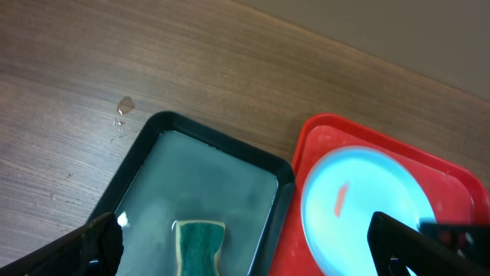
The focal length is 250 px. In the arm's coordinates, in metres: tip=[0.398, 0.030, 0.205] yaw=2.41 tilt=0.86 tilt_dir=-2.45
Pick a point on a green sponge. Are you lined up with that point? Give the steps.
Green sponge: at (200, 233)
Where the gripper would land if lowered vertically: (213, 236)
Offset right in the picture ≈ -0.015 m
Offset up in the picture ≈ 0.003 m
Picture right, in the arm's axes = (cos(yaw), sin(yaw)) = (cos(2.41), sin(2.41)) = (-0.744, 0.668)
Picture up, in the arm's axes = (-sin(yaw), cos(yaw)) = (-0.668, -0.744)
Move = offset right · picture right + offset up · picture up = -0.015 · (-0.744, 0.668) + 0.003 · (-0.668, -0.744) = (0.009, -0.012) m
New position = tip + move = (0.398, 0.030) + (0.009, -0.012) = (0.407, 0.018) m
Distance to move = √(0.009² + (-0.012)²) = 0.015 m
Lined up (within 0.02 m)? 0.015 < 0.02, so yes
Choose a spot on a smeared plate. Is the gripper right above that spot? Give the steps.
Smeared plate: at (360, 184)
Where the gripper would land if lowered vertically: (213, 236)
Offset right in the picture ≈ 0.201 m
Offset up in the picture ≈ 0.070 m
Picture right, in the arm's axes = (cos(yaw), sin(yaw)) = (cos(2.41), sin(2.41)) = (-0.744, 0.668)
Picture up, in the arm's axes = (-sin(yaw), cos(yaw)) = (-0.668, -0.744)
Move = offset right · picture right + offset up · picture up = 0.201 · (-0.744, 0.668) + 0.070 · (-0.668, -0.744) = (-0.196, 0.082) m
New position = tip + move = (0.398, 0.030) + (-0.196, 0.082) = (0.202, 0.112) m
Distance to move = √((-0.196)² + 0.082²) = 0.212 m
Lined up (within 0.02 m)? 0.212 ≥ 0.02, so no
